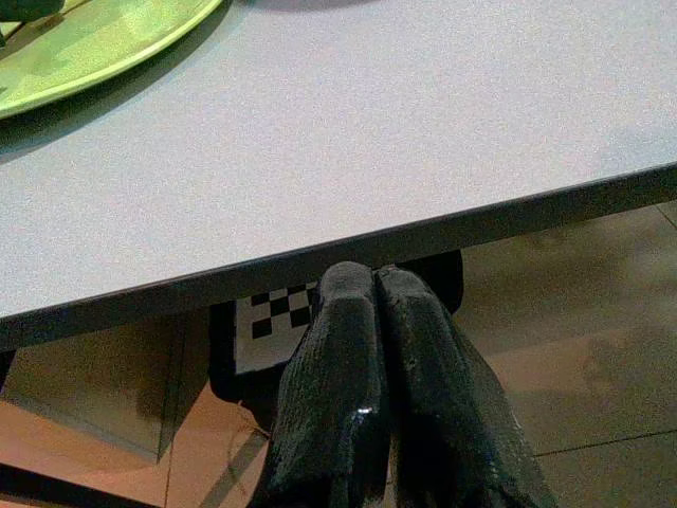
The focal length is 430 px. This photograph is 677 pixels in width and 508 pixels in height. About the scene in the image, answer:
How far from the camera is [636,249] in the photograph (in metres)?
0.874

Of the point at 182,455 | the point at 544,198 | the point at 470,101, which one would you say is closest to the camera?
the point at 544,198

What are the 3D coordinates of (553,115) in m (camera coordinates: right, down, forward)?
(0.081, -0.048, 0.154)

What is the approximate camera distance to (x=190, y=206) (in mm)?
162

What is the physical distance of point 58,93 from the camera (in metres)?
0.184

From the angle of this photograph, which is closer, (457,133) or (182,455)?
(457,133)

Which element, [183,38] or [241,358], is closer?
[183,38]

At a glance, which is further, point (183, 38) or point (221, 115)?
point (183, 38)

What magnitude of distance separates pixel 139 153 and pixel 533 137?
0.159m

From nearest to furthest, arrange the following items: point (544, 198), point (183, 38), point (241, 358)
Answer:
point (544, 198)
point (183, 38)
point (241, 358)

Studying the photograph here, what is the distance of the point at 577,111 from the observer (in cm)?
15.3

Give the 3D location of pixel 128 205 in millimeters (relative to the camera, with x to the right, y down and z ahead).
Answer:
(-82, -16, 168)

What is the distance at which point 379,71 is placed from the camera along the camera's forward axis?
0.603 ft

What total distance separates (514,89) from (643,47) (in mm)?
53

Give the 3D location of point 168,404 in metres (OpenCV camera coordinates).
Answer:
(-0.348, 0.331, 0.884)

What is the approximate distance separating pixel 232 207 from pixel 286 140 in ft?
0.122

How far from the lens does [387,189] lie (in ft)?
0.489

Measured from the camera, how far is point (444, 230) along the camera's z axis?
143 mm

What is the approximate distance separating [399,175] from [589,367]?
0.785 metres

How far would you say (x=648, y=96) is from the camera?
15.0cm

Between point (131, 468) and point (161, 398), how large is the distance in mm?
134

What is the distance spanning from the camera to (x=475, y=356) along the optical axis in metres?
0.070

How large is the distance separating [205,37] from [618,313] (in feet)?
2.880
